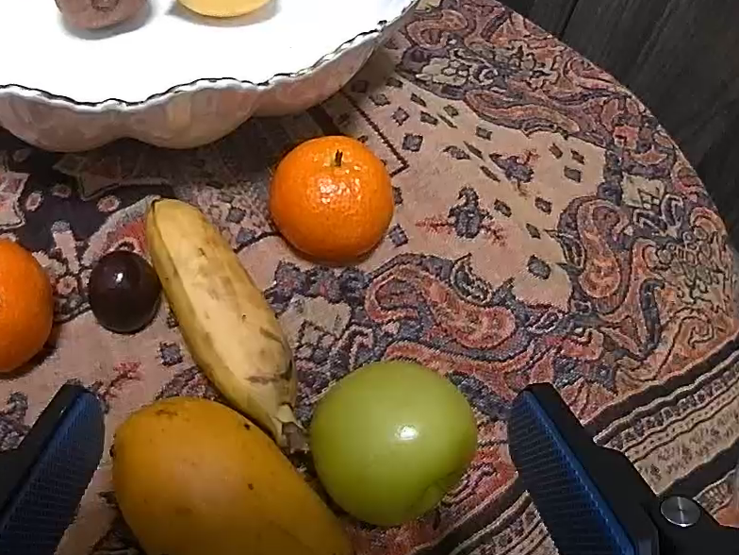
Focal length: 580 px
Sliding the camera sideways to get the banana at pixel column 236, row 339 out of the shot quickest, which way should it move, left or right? right
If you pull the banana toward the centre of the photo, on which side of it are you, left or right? right
